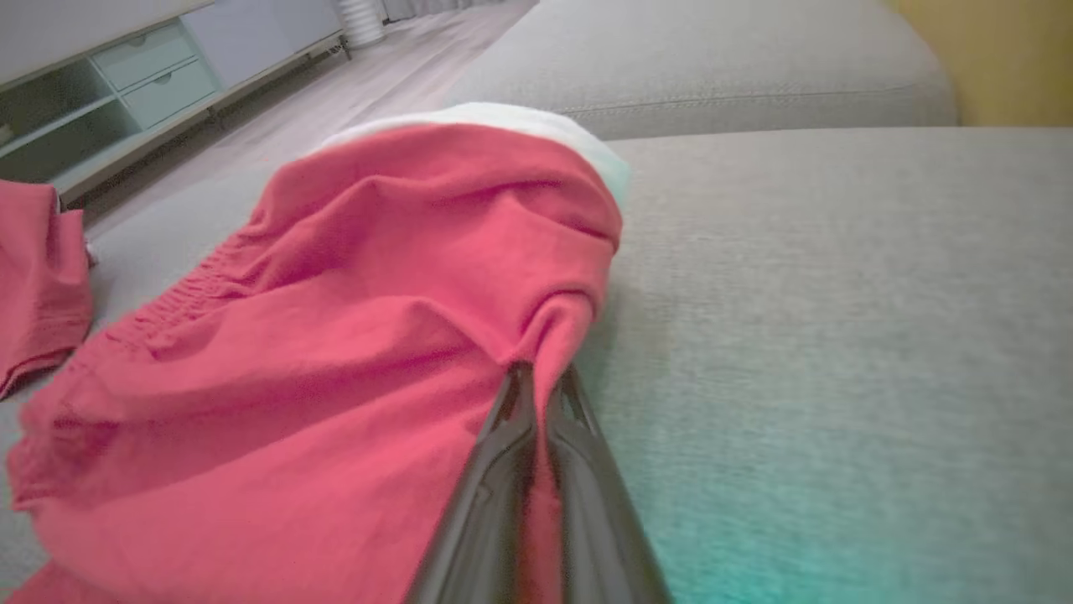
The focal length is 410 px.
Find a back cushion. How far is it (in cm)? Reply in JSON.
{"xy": [713, 66], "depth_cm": 38.2}
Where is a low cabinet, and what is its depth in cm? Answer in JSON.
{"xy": [125, 76], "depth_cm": 152.9}
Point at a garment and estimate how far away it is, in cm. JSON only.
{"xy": [334, 351], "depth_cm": 10.9}
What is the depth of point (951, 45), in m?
0.384
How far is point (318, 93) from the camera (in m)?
2.120
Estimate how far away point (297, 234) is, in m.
0.123
